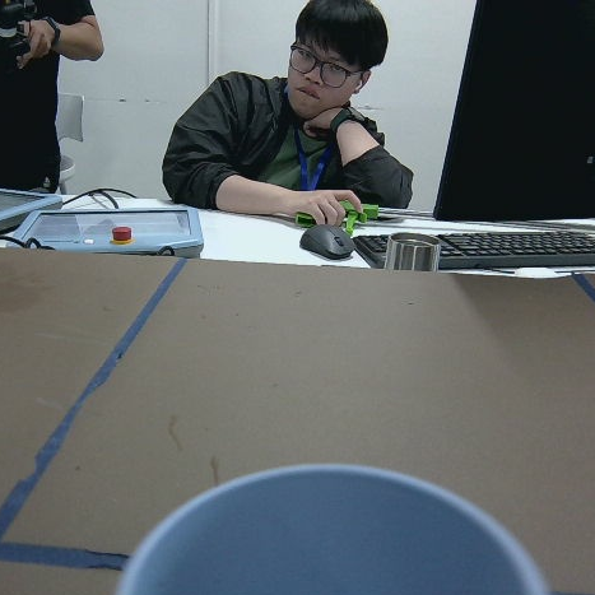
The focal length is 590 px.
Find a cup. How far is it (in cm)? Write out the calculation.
Pixel: (409, 251)
Opposite edges: (387, 251), (439, 253)
Span in pixels = sqrt((439 - 387)^2 + (253 - 251)^2) = 52 px
Real span: about 5.5 cm
Distance from the camera = focal length * real span / span in pixels = 590 * 5.5 / 52 = 62.4 cm
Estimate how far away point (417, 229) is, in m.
1.144
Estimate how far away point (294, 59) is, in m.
1.251
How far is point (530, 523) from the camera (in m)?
0.281
